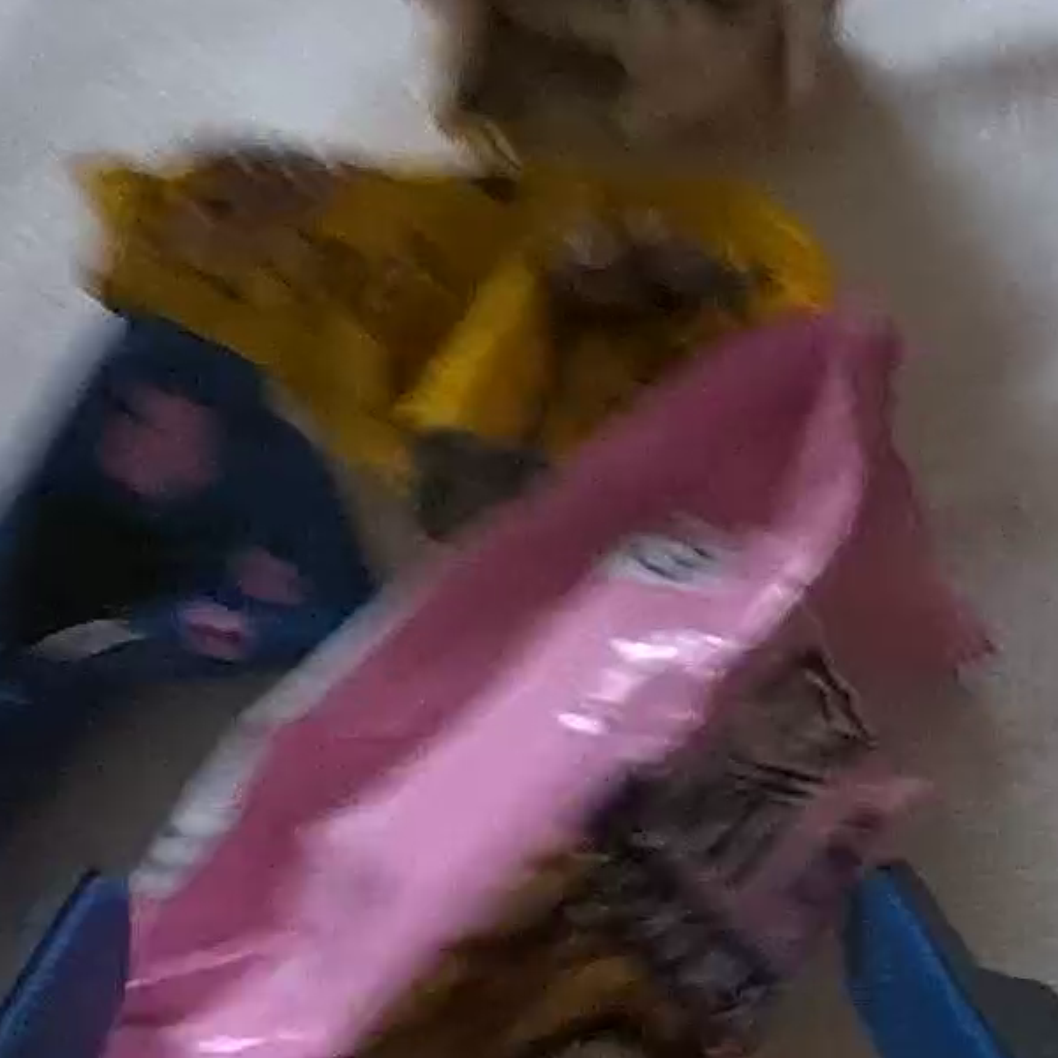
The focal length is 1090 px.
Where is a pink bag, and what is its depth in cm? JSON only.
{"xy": [598, 752], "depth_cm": 10.3}
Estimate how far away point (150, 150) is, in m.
0.190
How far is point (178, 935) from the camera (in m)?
0.118
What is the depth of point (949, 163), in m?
0.160
